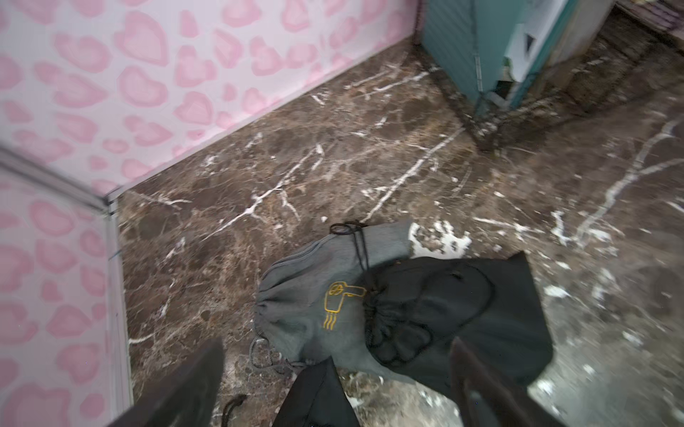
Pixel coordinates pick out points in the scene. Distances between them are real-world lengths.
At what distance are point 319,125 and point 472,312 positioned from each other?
41.2 cm

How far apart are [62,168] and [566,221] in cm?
87.9

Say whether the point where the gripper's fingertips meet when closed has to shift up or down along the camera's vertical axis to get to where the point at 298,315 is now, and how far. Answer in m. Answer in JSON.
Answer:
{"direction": "down", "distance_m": 0.061}

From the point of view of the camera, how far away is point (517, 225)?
0.361 meters

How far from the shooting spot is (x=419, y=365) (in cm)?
23.3

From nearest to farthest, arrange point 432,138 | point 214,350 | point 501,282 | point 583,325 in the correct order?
point 214,350
point 501,282
point 583,325
point 432,138

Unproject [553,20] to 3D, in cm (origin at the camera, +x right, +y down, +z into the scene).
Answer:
(28.2, -23.1, 30.6)

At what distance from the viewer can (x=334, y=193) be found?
432 millimetres

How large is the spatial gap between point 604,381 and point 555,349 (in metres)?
0.051

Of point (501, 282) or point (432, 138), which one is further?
point (432, 138)

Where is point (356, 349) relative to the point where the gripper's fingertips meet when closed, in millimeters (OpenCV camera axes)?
(28, 110, 204)

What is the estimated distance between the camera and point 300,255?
30.1 cm

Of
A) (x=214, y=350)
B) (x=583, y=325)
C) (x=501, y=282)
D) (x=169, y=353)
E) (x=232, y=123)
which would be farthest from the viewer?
(x=232, y=123)

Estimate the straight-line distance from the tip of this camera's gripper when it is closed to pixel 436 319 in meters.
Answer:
0.175

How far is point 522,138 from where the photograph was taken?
1.363ft

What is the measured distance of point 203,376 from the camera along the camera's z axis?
3.16 inches

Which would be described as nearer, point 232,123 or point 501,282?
point 501,282

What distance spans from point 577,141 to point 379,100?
347mm

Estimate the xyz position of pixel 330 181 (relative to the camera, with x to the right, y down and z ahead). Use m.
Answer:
(-0.006, -0.055, 0.443)

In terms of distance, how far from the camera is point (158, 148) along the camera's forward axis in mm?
522

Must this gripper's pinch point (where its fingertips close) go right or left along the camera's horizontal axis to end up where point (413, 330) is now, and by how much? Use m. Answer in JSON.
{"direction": "right", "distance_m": 0.079}

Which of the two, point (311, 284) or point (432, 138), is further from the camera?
point (432, 138)

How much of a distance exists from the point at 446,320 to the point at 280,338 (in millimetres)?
189

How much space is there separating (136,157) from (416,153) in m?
0.579

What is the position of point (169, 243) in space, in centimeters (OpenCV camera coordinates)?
(-30.4, 5.3, 44.4)

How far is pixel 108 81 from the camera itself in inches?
15.78

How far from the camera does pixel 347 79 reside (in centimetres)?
54.4
